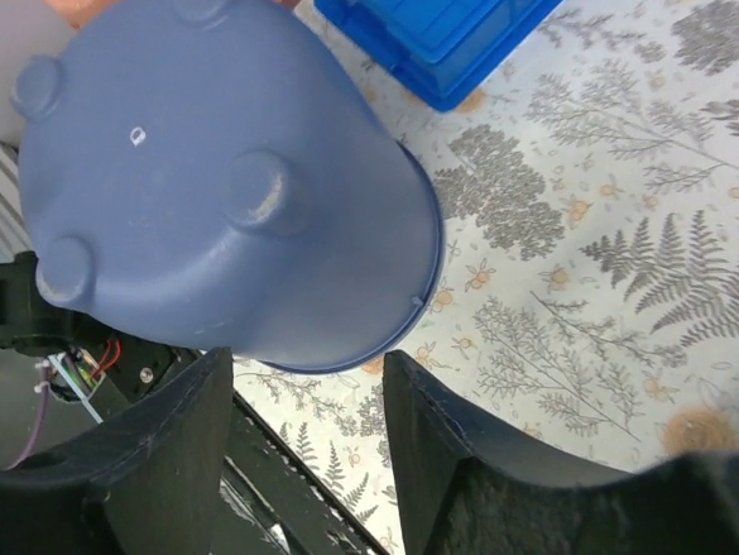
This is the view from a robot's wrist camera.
Input: From the spot at pixel column 303, row 71, how far is the spot at pixel column 311, row 263, in cm? Round it.
Output: 9 cm
Input: how far is the spot at pixel column 180, row 66 from the spot at pixel column 92, row 305 in real life
In cm, please. Round it.
Output: 13 cm
Input: Give me the range from the camera to the spot at pixel column 421, row 149. In cm, please. Round it.
Output: 51 cm
Input: How much distance separates the camera from the spot at pixel column 92, row 305, in cm? Round it.
Output: 26 cm
Input: What distance is the spot at pixel column 303, row 71 from the camera at, in cm? Round it.
Output: 26 cm
